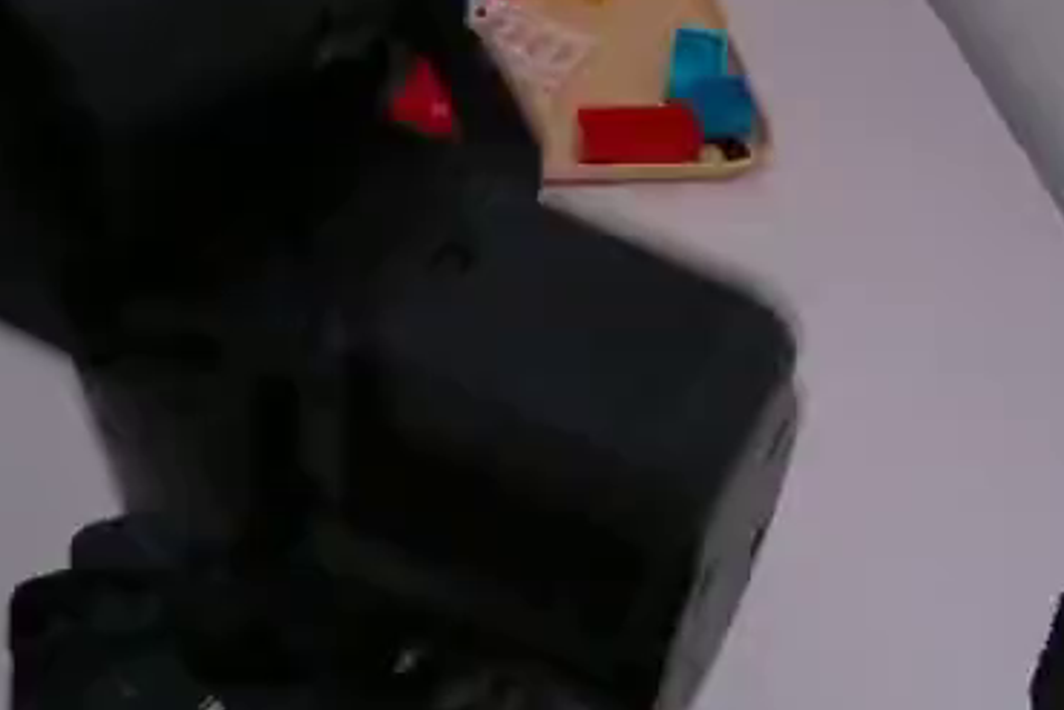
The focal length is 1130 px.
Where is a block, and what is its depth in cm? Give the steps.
Position in the image: (608, 133)
Opposite edges: (579, 133), (700, 133)
Size in the image = 700 − 579 = 121 px
Actual size ≈ 6.6 cm
Distance from the camera = focal length × actual size ÷ size in the image = 1130 × 6.6 ÷ 121 = 61.6 cm
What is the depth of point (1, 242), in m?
0.142
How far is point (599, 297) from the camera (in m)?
0.150
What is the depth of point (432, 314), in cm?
14.5
